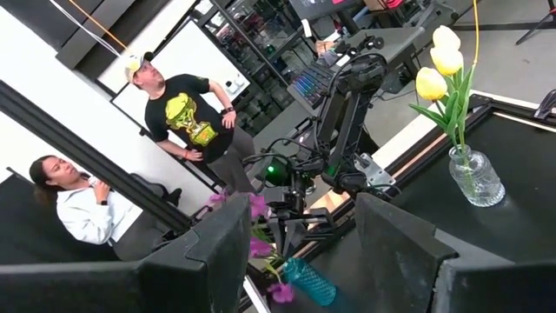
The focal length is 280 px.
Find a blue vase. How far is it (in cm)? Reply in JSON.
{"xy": [304, 277], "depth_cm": 57.0}
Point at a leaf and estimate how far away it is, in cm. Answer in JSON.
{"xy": [433, 116], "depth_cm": 42.4}
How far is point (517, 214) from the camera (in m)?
0.479
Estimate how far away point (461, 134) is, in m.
0.465
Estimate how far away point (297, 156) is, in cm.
64.6
